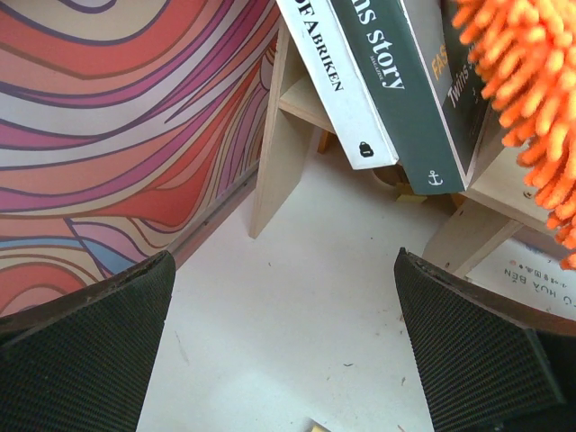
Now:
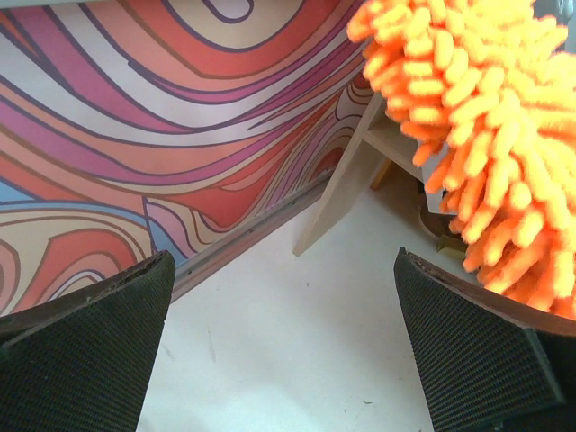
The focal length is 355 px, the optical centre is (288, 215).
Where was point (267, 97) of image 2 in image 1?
[175, 84]
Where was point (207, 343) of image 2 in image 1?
[177, 347]
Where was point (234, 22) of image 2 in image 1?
[101, 11]
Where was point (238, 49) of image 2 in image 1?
[118, 39]
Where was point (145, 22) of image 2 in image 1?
out of view
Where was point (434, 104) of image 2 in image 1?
moved
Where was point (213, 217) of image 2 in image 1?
[158, 219]
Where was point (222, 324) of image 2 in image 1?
[190, 324]
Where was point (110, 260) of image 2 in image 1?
[51, 291]
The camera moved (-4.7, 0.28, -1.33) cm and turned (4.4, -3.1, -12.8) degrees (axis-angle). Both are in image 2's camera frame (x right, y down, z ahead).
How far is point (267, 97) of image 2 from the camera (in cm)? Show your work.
In image 1: (175, 84)
Lens distortion: small
With the camera's turn undone = (175, 84) rotated by (-4.4, 3.1, 12.8) degrees = (226, 97)
Shift in x = 226 - 267 = -41 px
Pixels from centre = 226 - 288 = -62 px
Depth = (focal length × move right - pixels from centre × move ahead) / shift = (355 × (-4.7) - (-62) × (-1.33)) / (-41) = (-1668.5 - 82.46) / (-41) = -1750.96 / (-41) = 42.7 cm
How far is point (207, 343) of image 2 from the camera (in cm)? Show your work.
In image 1: (177, 347)
Lens distortion: small
With the camera's turn undone = (177, 347) rotated by (-4.4, 3.1, 12.8) degrees = (165, 350)
Shift in x = 165 - 207 = -42 px
Pixels from centre = 165 - 288 = -123 px
Depth = (focal length × move right - pixels from centre × move ahead) / shift = (355 × (-4.7) - (-123) × (-1.33)) / (-42) = (-1668.5 - 163.59) / (-42) = -1832.09 / (-42) = 43.6 cm
